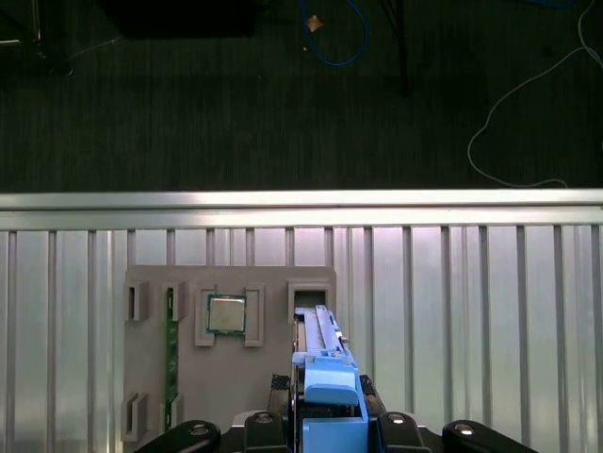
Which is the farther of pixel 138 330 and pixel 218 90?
pixel 218 90

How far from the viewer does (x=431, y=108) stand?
4.031 ft

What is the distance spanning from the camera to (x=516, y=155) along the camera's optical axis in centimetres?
123.5

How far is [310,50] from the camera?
1.221 metres

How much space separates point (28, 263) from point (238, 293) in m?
0.213

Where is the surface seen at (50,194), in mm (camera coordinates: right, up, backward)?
(-251, 36, -369)

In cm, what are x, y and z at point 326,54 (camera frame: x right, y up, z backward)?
(8.2, 58.1, -122.2)

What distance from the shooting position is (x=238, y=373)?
1.178ft

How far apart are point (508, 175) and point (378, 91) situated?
20.28 inches

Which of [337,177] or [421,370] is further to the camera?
[337,177]

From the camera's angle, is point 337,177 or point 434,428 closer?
point 434,428

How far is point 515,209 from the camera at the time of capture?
1.254 feet

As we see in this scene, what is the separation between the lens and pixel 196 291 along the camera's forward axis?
0.355 m

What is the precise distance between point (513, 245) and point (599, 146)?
121.2 centimetres

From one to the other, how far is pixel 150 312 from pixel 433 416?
0.301m

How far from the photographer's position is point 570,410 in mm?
376

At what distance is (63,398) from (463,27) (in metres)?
1.452

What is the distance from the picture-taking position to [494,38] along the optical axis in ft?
4.094

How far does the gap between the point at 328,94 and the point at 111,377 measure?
1.071 m

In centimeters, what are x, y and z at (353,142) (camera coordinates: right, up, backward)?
(17.0, 28.9, -121.4)

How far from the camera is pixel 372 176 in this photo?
121.3cm
